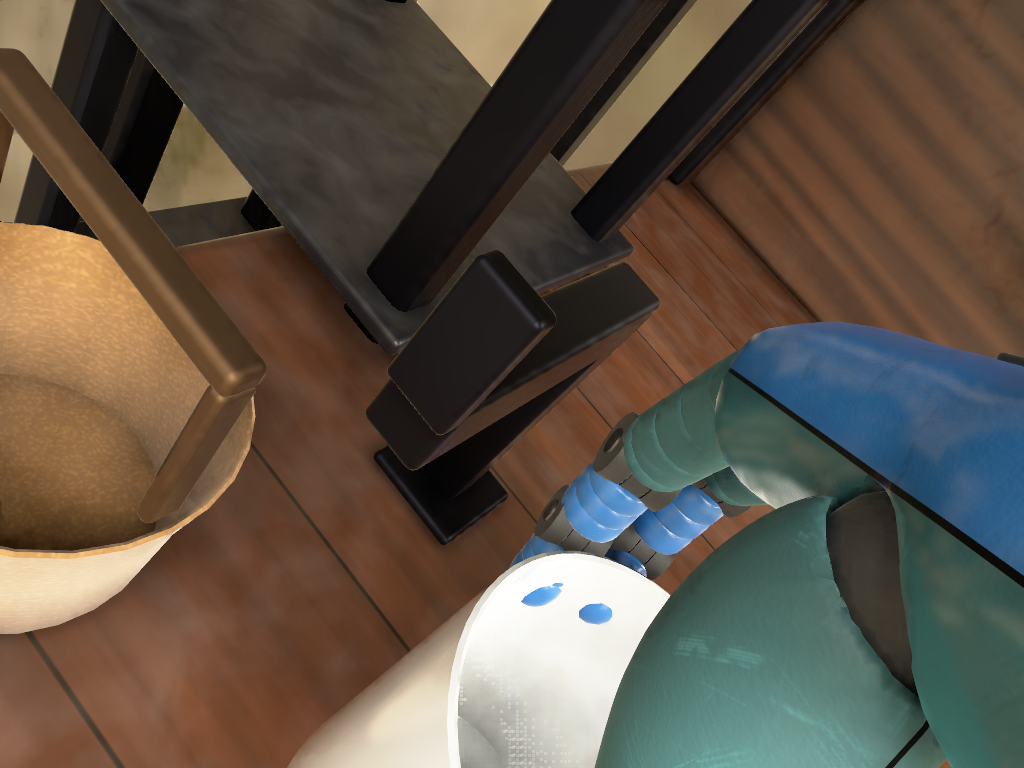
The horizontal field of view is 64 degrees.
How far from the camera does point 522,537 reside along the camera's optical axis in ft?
1.711

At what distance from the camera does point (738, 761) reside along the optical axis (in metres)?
0.079

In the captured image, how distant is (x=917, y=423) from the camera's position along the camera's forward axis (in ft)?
0.269

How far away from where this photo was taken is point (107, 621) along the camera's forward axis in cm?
35.0

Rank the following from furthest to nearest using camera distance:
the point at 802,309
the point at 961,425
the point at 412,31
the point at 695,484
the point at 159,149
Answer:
the point at 802,309, the point at 159,149, the point at 412,31, the point at 695,484, the point at 961,425

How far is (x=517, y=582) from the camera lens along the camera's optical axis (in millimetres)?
177

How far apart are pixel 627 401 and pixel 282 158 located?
0.332 m

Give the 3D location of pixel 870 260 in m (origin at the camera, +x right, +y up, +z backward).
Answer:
(0.436, 0.150, -0.990)

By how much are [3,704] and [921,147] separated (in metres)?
0.983

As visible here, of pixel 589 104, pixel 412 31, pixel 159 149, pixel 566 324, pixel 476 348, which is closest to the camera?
pixel 476 348

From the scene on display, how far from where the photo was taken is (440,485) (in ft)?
1.607

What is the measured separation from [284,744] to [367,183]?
1.261ft

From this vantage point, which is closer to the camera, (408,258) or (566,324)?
(566,324)

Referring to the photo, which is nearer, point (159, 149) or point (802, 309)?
point (159, 149)

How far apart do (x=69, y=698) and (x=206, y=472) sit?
102 millimetres

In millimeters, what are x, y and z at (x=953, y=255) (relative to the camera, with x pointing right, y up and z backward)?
(510, 149, -941)

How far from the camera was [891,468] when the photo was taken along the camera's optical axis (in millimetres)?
81

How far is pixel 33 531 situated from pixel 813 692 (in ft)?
1.191

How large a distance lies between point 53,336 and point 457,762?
0.328m

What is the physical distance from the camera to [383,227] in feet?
1.879

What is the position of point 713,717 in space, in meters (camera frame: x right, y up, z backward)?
(0.020, -0.033, -0.081)

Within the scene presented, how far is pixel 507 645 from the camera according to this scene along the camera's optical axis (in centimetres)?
20.9

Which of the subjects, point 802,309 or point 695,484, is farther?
point 802,309
